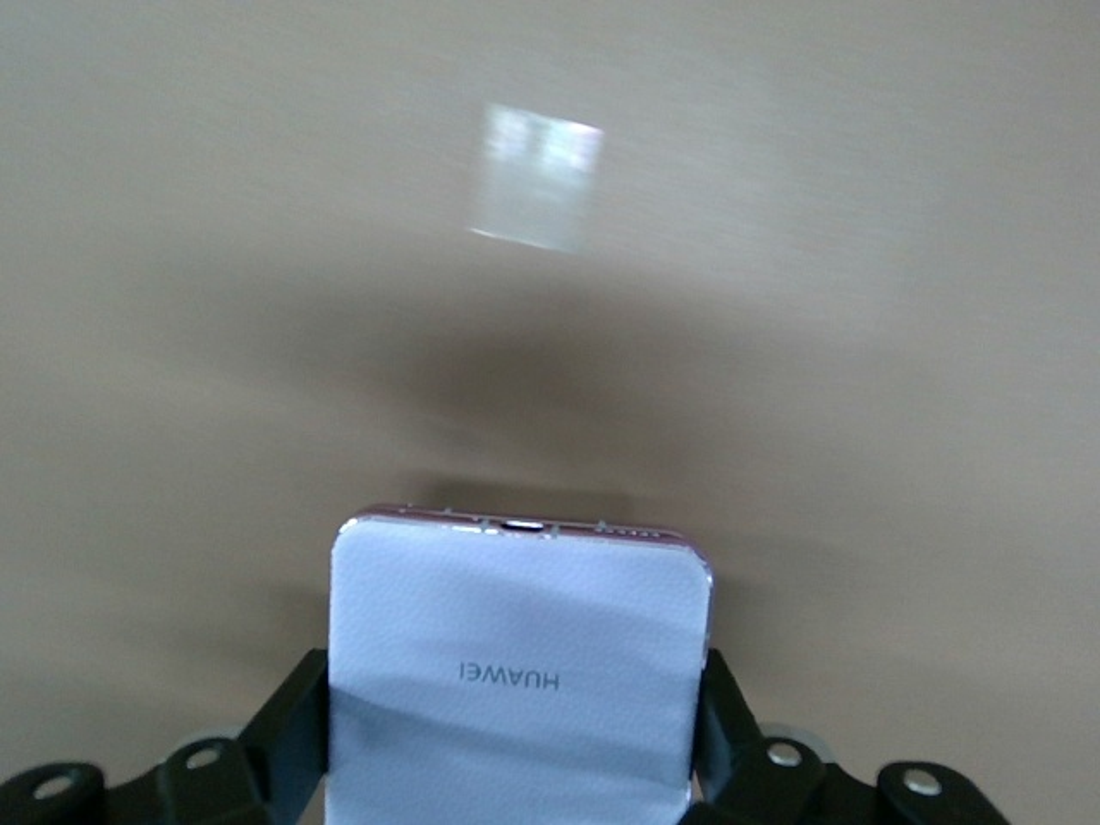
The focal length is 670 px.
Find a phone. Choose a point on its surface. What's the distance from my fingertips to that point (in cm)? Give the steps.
Where the fingertips would meet: at (513, 671), depth: about 16.4 cm
Phone: at (518, 660), depth: about 12.8 cm
Forward = object depth - fingertip depth = 12.8 - 16.4 = -3.6 cm
Right of the fingertips: about 0.3 cm
Down from the fingertips: about -1.6 cm
Straight-line distance = sqrt(forward^2 + right^2 + down^2) = sqrt((-3.6)^2 + 0.3^2 + (-1.6)^2) = 4.0 cm
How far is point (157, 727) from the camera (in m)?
0.202
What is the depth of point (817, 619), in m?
0.185
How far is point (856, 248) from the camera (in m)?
0.160
